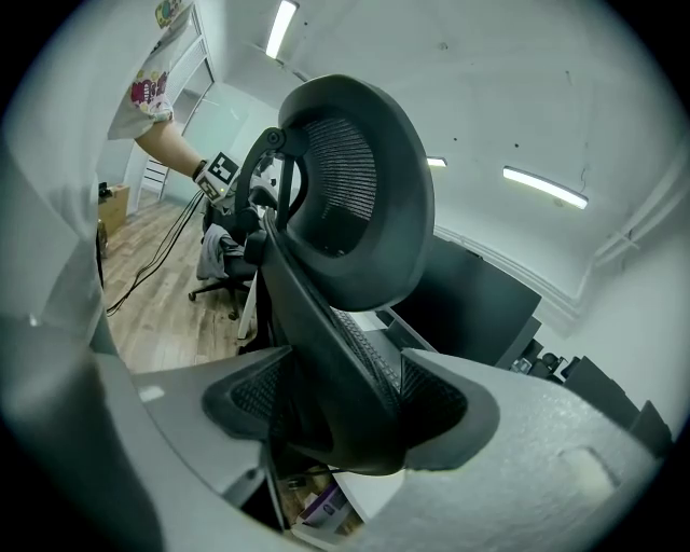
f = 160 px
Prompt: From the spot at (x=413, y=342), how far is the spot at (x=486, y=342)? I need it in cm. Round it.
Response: Roughly 24 centimetres

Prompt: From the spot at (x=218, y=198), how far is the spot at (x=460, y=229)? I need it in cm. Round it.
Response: Roughly 360 centimetres

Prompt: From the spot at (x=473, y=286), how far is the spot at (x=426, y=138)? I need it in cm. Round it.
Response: Roughly 339 centimetres

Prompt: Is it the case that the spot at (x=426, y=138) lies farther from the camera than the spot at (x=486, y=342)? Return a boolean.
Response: True

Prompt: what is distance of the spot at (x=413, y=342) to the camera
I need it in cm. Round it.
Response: Roughly 52 centimetres

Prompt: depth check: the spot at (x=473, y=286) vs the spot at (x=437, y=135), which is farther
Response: The spot at (x=437, y=135)

